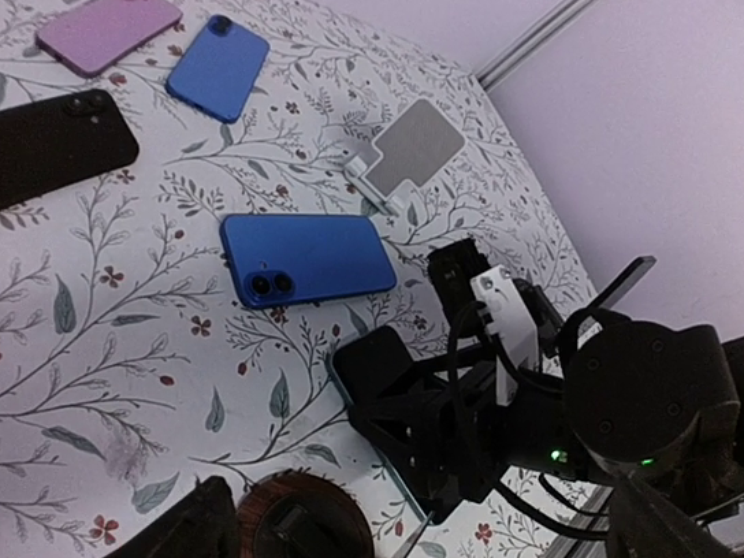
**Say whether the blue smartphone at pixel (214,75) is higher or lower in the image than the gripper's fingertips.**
In the image, the blue smartphone at pixel (214,75) appears higher than the gripper's fingertips.

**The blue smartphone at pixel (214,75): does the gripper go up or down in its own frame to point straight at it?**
Move the gripper up.

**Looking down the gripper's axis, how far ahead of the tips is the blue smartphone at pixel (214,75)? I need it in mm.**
The blue smartphone at pixel (214,75): 331 mm.

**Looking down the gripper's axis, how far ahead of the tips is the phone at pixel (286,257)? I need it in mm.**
The phone at pixel (286,257): 233 mm.

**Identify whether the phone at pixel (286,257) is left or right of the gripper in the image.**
My answer: left.

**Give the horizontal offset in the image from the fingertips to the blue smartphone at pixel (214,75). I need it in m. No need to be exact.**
My estimate is 0.18 m left.

